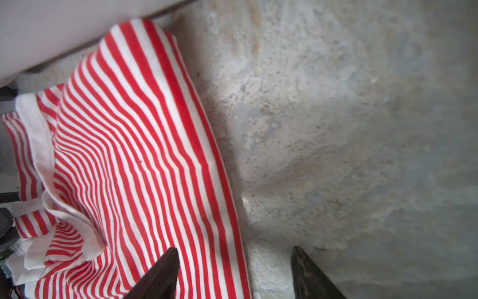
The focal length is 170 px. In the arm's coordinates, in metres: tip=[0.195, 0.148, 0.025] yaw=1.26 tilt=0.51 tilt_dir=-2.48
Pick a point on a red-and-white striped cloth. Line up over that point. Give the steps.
Red-and-white striped cloth: at (138, 171)
Going straight down, the gripper lands at: (236, 244)
Error right in the picture ≈ -0.071 m
Error up in the picture ≈ 0.038 m
Picture right, in the arm's axes = (cos(yaw), sin(yaw)) = (cos(1.26), sin(1.26)) = (0.306, 0.952)
Picture up, in the arm's axes = (-sin(yaw), cos(yaw)) = (-0.952, 0.306)
Move = error right × picture right + error up × picture up = -0.071 × (0.306, 0.952) + 0.038 × (-0.952, 0.306) = (-0.058, -0.056) m
New position = tip + move = (0.195, 0.148) + (-0.058, -0.056) = (0.137, 0.092) m
Length of the move = √((-0.058)² + (-0.056)²) = 0.081 m
Lined up already (within 0.02 m)? 0.081 ≥ 0.02, so no
